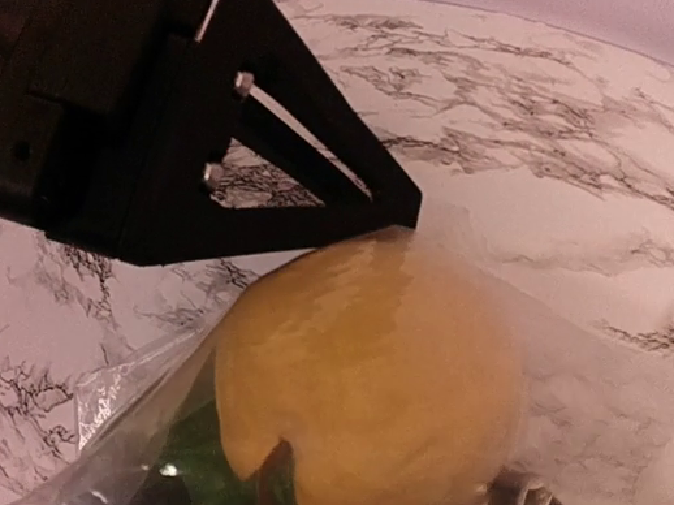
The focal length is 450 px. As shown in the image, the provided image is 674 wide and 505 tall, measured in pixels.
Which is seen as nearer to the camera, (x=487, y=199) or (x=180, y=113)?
(x=180, y=113)

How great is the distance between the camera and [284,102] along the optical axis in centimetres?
11.0

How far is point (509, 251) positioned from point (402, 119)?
0.422 ft

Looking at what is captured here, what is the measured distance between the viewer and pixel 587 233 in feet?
0.766

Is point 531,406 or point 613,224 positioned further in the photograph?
point 613,224

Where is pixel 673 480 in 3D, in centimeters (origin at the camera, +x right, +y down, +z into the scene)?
(15.8, 10.4, 14.9)

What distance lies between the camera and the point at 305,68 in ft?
0.332

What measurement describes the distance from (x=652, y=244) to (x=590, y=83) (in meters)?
0.164

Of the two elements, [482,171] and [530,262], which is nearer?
[530,262]

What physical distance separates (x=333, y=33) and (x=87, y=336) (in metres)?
0.339

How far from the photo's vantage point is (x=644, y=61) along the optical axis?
331 mm

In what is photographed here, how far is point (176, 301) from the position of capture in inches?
9.54

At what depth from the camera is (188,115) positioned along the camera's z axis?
81mm

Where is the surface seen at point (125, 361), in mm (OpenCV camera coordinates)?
(-117, 59, 223)

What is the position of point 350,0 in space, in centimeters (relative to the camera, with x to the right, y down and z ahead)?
(1.6, -27.7, 44.1)

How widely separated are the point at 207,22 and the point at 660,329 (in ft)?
0.799

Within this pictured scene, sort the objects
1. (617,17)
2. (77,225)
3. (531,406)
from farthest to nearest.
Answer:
(617,17) > (531,406) > (77,225)

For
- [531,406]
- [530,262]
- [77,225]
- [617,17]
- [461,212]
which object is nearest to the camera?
[77,225]

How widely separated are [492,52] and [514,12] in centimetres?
11.4

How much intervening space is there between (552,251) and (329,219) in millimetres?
169

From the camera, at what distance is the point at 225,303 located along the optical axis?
237 millimetres

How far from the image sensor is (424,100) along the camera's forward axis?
0.318 meters

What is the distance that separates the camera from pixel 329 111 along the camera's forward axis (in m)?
0.110
